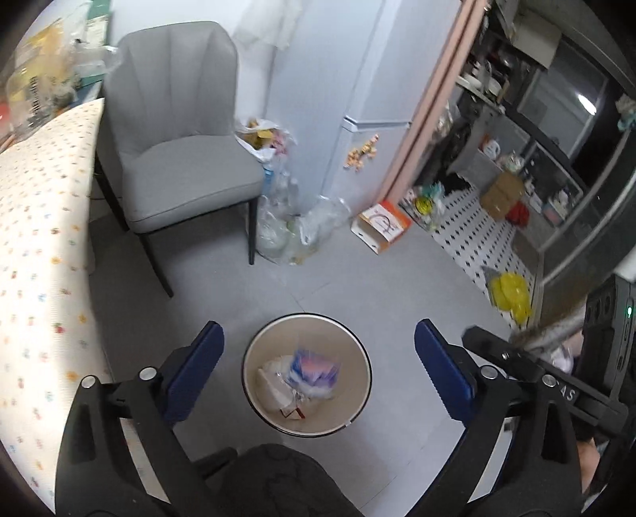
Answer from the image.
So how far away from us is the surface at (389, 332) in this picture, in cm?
95.2 cm

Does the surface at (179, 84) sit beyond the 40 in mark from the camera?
nope

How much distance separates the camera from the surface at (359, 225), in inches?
48.2 in

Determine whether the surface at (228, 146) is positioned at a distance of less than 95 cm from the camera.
yep

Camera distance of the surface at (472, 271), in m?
1.335 m

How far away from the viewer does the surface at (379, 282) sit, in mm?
1096 mm

